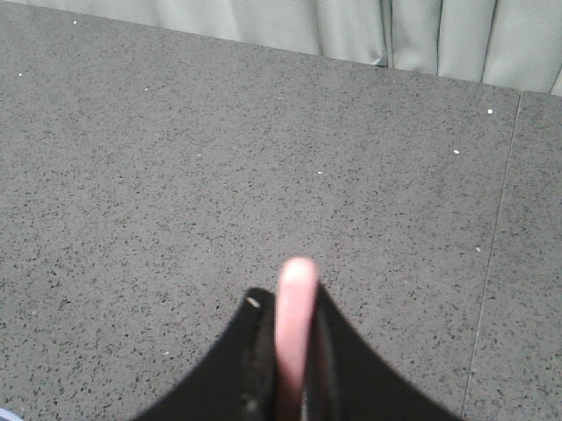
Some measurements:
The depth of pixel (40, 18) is 27 inches.
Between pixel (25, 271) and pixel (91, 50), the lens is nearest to pixel (25, 271).
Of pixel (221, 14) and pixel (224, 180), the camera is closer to pixel (224, 180).
